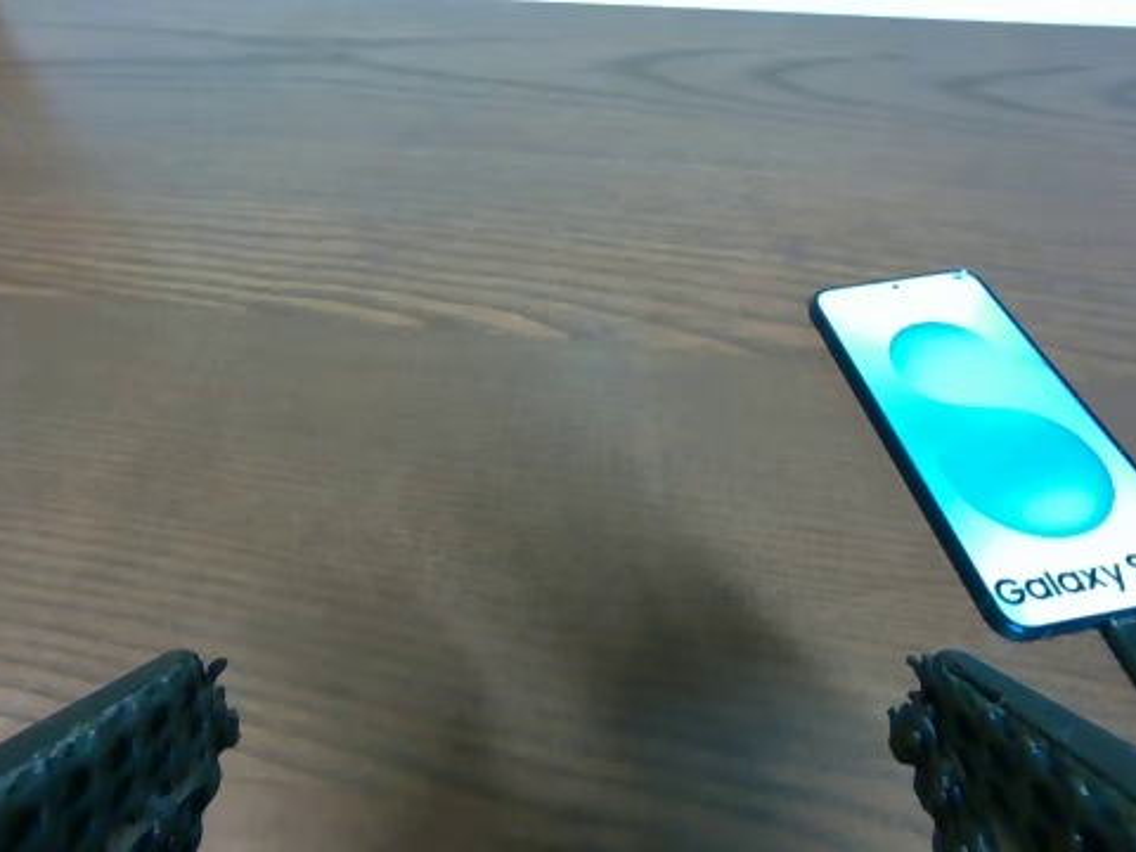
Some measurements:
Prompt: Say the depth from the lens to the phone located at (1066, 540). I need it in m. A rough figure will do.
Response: 0.24

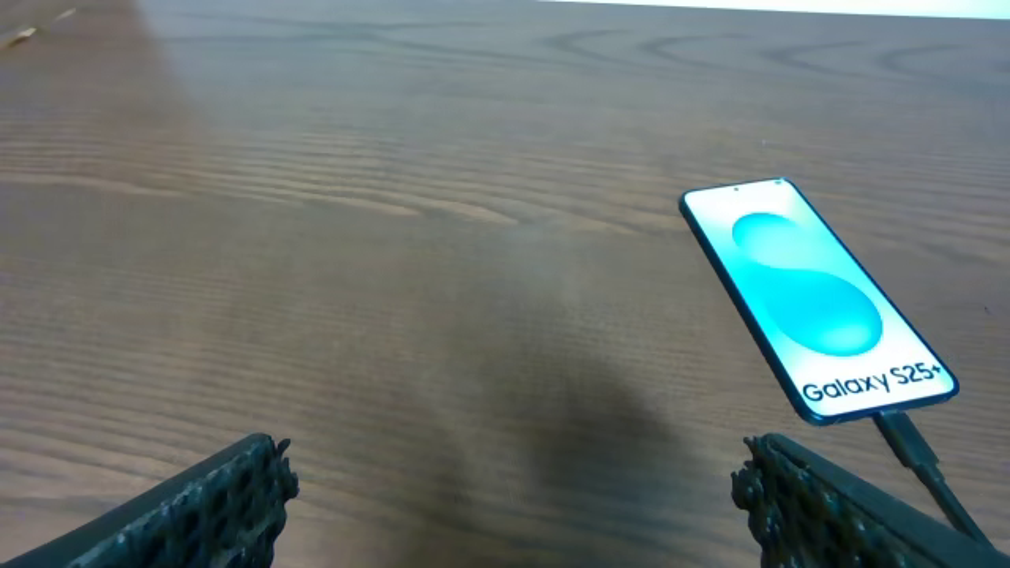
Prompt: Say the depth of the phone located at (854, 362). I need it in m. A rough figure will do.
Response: 0.24

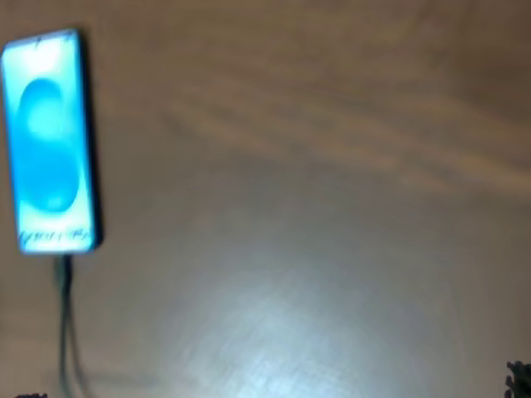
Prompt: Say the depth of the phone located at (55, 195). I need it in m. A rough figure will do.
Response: 0.35

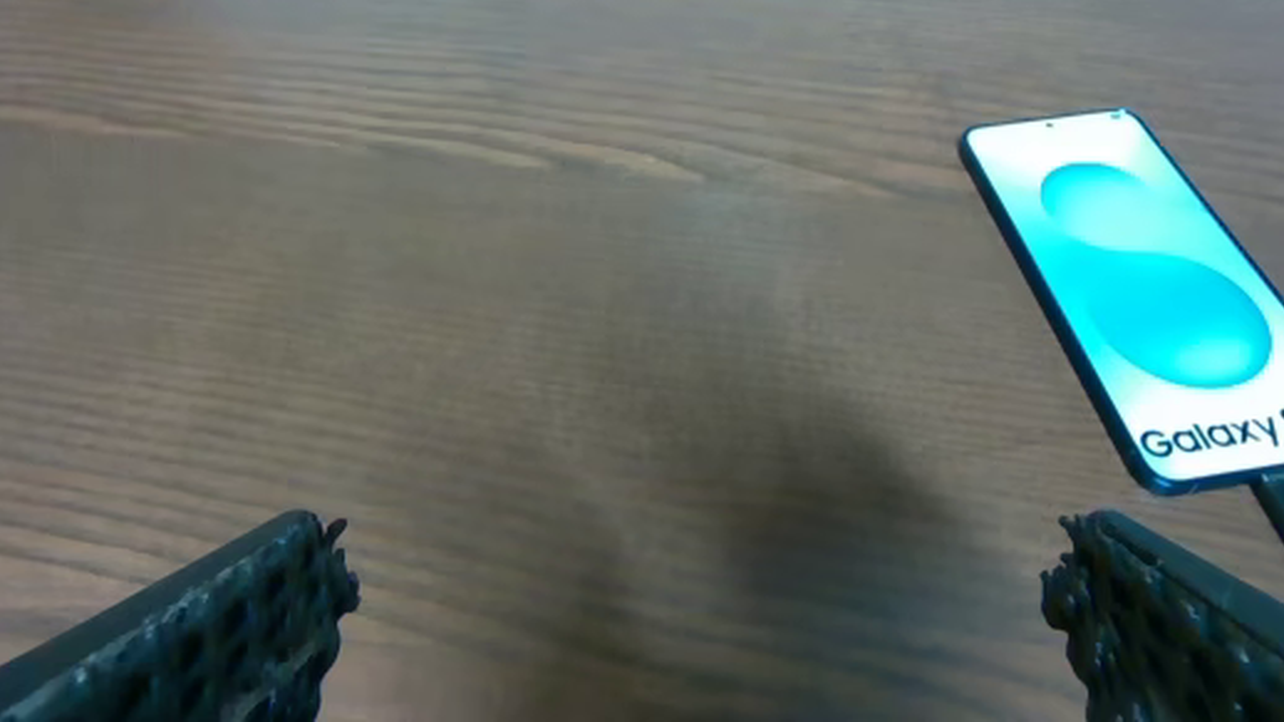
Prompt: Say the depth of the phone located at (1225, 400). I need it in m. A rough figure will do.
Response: 0.24

